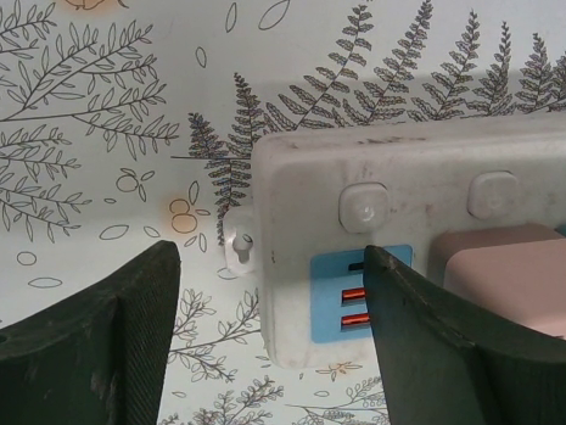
the long white plastic power strip at <465, 155> sideways correction = right: 59mm
the long white plastic power strip at <465, 155> forward separation from the fingertips along the approach axis = 20mm
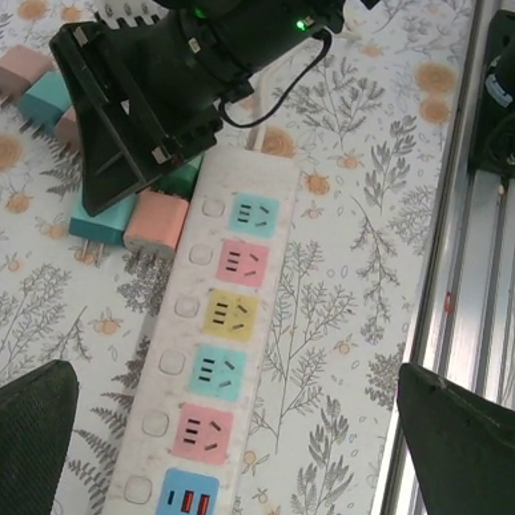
the power strip at <210, 373> sideways correction = left: 16mm
the power strip at <210, 373> forward separation from the fingertips along the approach axis = 110mm
